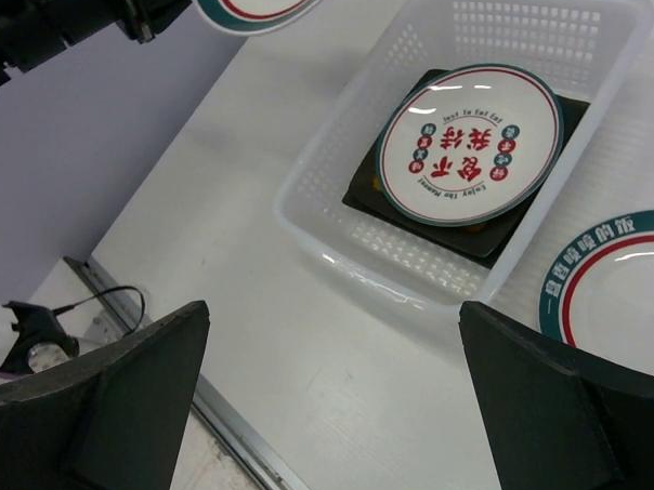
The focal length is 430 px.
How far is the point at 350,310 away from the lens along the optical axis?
493 millimetres

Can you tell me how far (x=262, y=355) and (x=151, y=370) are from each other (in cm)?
43.4

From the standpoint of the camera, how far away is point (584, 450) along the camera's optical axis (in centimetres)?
7.5

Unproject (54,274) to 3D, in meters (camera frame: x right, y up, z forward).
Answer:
(-0.503, -0.054, 0.792)

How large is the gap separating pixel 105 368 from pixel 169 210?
68.0cm

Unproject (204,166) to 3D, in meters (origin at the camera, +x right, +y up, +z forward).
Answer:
(-0.209, 0.134, 0.730)

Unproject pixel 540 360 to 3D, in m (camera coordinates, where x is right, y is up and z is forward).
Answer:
(0.046, -0.025, 0.090)

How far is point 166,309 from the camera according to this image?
0.63 meters

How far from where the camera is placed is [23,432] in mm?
63

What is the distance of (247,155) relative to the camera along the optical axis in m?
0.69

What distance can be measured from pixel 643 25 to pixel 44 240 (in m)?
0.90

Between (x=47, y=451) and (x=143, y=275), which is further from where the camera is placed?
(x=143, y=275)

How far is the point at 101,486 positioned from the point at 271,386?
43.6cm

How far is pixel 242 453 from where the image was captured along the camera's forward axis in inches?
18.99

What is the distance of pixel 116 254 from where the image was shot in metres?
0.75

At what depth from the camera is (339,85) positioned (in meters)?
0.65

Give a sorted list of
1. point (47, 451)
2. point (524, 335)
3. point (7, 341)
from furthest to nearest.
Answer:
point (7, 341) → point (524, 335) → point (47, 451)

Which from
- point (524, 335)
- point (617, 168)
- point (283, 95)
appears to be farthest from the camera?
point (283, 95)

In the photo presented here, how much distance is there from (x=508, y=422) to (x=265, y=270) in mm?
485

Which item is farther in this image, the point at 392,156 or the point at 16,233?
the point at 16,233

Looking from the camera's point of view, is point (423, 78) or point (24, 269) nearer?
point (423, 78)

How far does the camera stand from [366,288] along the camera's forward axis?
494 mm

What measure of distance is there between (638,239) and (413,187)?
21.7 centimetres
